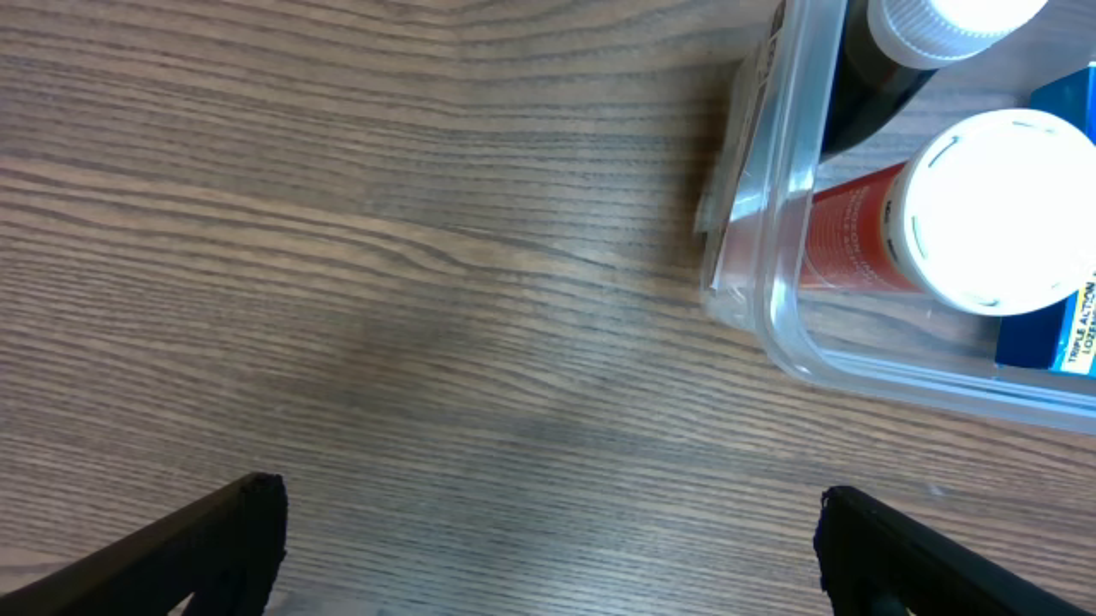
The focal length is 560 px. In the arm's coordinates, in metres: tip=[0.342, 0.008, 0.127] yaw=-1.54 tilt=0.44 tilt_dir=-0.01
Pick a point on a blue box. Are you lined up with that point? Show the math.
Blue box: pixel (1048, 336)
Going straight down, the gripper lands at: (542, 386)
Gap right in the picture ≈ 0.184 m
Gap up in the picture ≈ 0.024 m
Picture right, in the arm's axes = (cos(yaw), sin(yaw)) = (cos(-1.54), sin(-1.54)) = (0.031, -1.000)
Picture up, in the arm's axes = (-sin(yaw), cos(yaw)) = (1.000, 0.031)
Move = gap right × picture right + gap up × picture up = 0.184 × (0.031, -1.000) + 0.024 × (1.000, 0.031) = (0.030, -0.183) m
Target = tip + move = (0.342, 0.008) + (0.030, -0.183) = (0.372, -0.175) m
Length of the move = √(0.030² + (-0.183)²) = 0.185 m
Lined up (within 0.02 m)? 0.185 ≥ 0.02, so no
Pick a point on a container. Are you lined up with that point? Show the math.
Container: pixel (884, 344)
Going straight down, the gripper lands at: (542, 386)
Gap right in the picture ≈ 0.143 m
Gap up in the picture ≈ 0.019 m
Picture right, in the arm's axes = (cos(yaw), sin(yaw)) = (cos(-1.54), sin(-1.54)) = (0.031, -1.000)
Picture up, in the arm's axes = (-sin(yaw), cos(yaw)) = (1.000, 0.031)
Move = gap right × picture right + gap up × picture up = 0.143 × (0.031, -1.000) + 0.019 × (1.000, 0.031) = (0.023, -0.142) m
Target = tip + move = (0.342, 0.008) + (0.023, -0.142) = (0.365, -0.134) m
Length of the move = √(0.023² + (-0.142)²) = 0.144 m
Lined up (within 0.02 m)? 0.144 ≥ 0.02, so no
